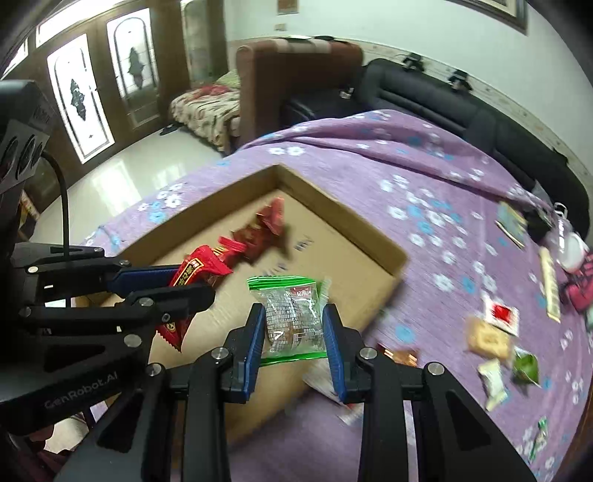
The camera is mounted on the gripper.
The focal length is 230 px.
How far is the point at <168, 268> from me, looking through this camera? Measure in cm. 12.7 cm.
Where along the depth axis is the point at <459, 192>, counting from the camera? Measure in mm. I'd estimate 329 mm.
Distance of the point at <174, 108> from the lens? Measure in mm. Somewhere near 1842 mm.
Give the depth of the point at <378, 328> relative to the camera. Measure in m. The point at <378, 328> sits about 0.198 m away.
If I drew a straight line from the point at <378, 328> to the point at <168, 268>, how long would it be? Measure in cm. Roughly 18.5 cm in a straight line.
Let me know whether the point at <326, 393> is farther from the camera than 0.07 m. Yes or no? yes
